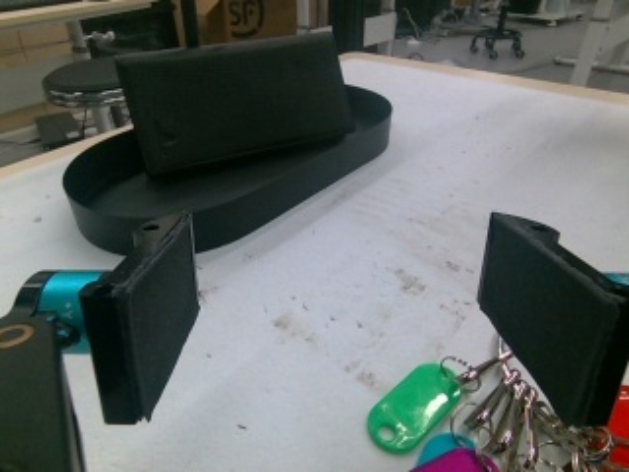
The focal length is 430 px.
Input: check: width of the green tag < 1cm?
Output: Nope.
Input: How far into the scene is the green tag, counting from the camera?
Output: 18cm.
